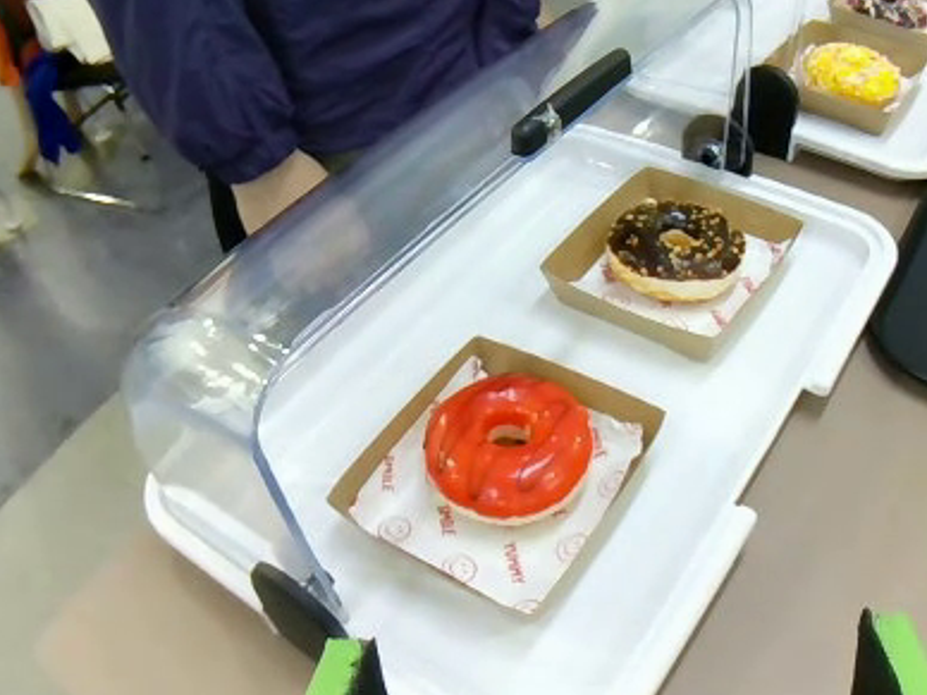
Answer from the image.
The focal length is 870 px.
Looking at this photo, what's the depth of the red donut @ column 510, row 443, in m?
0.467 m

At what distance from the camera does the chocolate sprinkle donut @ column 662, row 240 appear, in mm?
578 mm

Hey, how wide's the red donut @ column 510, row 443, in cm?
8.8 cm

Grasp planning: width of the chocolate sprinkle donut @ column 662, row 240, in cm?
9.2 cm

